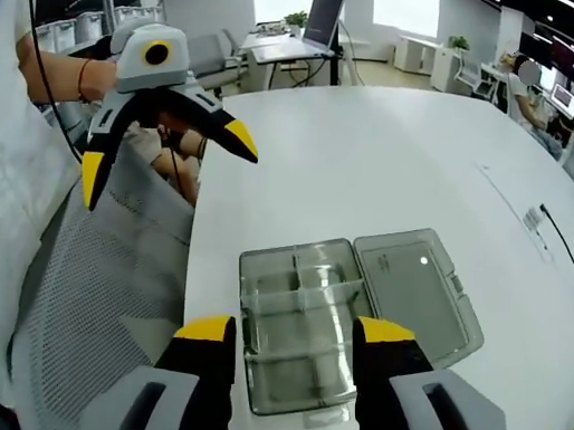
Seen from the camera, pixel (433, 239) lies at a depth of 25.1 cm.
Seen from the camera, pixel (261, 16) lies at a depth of 323.5 cm.
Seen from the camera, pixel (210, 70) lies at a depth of 224.6 cm.
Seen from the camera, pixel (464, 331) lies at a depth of 17.5 cm.
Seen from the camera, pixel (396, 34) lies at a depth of 346.5 cm.
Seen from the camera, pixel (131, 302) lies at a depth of 20.9 cm.
